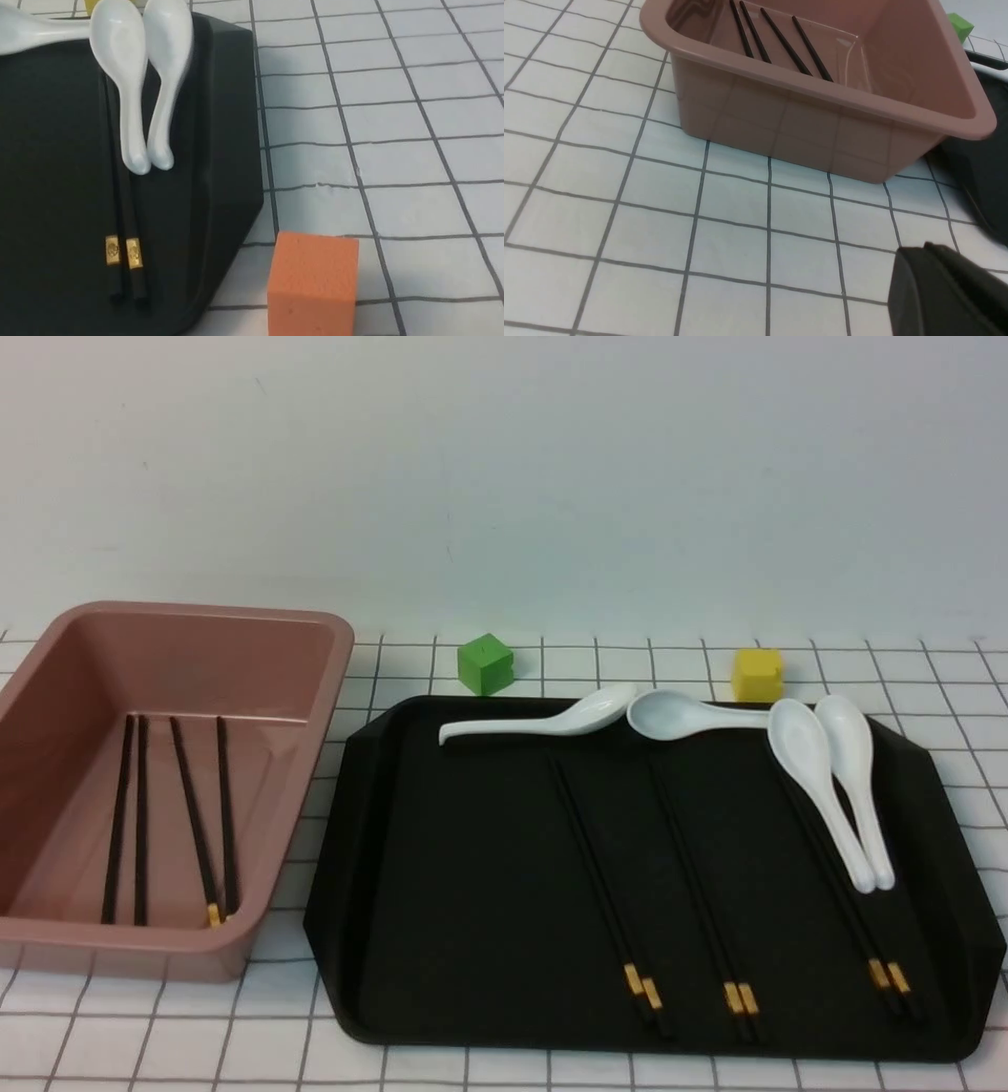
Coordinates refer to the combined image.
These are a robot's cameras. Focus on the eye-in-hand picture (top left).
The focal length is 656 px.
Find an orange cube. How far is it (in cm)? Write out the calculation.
Location: (312, 291)
Edge pixels: (267, 288), (356, 296)
Size in pixels = sqrt((356 - 267)^2 + (296 - 288)^2) = 89 px
True size ≈ 3.4 cm
Distance = focal length * true size / size in pixels = 656 * 3.4 / 89 = 25.1 cm
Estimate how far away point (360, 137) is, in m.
0.388
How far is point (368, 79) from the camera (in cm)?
43.2
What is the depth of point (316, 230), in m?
0.335
